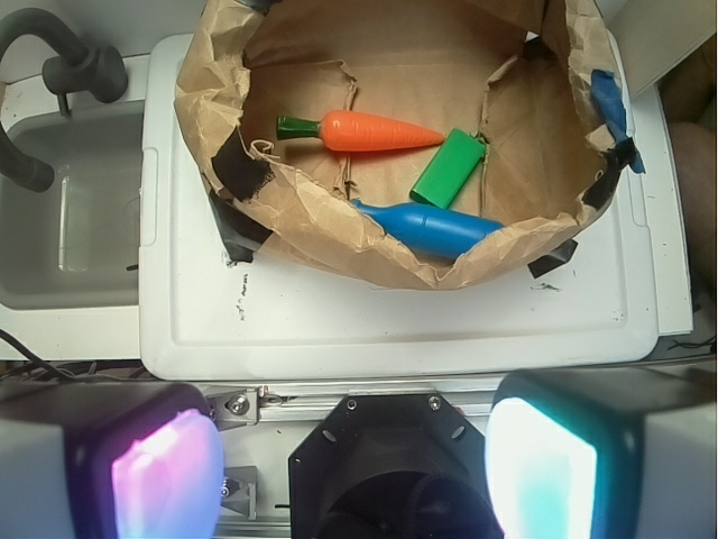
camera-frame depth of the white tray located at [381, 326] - 289 millimeters
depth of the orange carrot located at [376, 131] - 271 millimeters
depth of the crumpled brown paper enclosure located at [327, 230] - 171 millimeters
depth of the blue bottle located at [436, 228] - 259 millimeters
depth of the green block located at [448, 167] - 275 millimeters
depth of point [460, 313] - 288 millimeters
